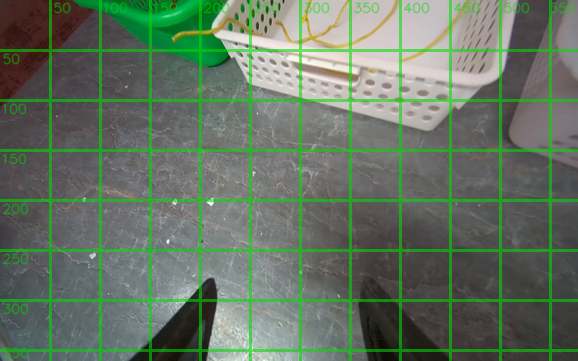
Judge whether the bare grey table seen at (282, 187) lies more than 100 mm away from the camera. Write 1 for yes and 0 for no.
1

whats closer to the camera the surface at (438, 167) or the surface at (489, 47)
surface at (489, 47)

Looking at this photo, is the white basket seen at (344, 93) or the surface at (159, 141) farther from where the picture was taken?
surface at (159, 141)

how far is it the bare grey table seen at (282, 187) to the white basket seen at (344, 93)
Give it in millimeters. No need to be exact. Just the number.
116

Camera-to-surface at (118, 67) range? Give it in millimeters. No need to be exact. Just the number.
364

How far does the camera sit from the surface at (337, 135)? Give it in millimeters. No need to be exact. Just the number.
237

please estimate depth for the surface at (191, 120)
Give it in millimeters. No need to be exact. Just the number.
288

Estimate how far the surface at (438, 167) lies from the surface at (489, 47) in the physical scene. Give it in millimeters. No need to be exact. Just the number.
97

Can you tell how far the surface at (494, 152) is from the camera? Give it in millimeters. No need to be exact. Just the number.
198

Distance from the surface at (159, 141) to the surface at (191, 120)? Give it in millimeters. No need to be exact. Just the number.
54

